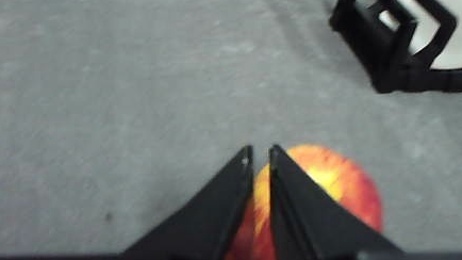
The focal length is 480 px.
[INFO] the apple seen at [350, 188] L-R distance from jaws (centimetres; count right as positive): +5
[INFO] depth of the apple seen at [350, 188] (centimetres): 25
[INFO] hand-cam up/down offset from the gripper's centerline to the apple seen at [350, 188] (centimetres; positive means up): -8
